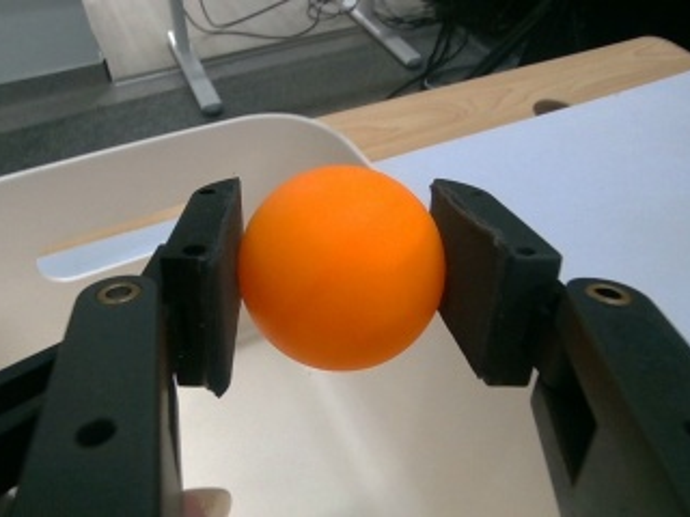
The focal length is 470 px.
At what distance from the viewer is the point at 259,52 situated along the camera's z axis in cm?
182.0

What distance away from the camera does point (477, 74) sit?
1662mm

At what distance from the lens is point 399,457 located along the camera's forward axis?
245 millimetres

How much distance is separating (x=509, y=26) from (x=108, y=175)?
1.95m

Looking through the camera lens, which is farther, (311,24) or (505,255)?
(311,24)

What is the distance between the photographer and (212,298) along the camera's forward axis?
3.20 inches

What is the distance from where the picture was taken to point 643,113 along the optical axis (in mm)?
496

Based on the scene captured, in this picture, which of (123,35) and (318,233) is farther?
(123,35)

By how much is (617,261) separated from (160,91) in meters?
1.61

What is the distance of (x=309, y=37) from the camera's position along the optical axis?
1.93 m

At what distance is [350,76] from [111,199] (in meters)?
1.72

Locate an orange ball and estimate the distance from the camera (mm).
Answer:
(341, 266), 92 mm

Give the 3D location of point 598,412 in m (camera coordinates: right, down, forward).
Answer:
(0.034, 0.021, 0.066)

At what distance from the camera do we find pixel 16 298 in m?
0.19

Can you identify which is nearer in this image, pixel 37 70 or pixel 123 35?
pixel 37 70

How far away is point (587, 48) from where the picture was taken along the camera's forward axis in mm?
1531

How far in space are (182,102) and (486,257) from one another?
1.68 metres

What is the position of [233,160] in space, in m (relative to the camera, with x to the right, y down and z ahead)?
(-0.049, -0.043, 0.201)
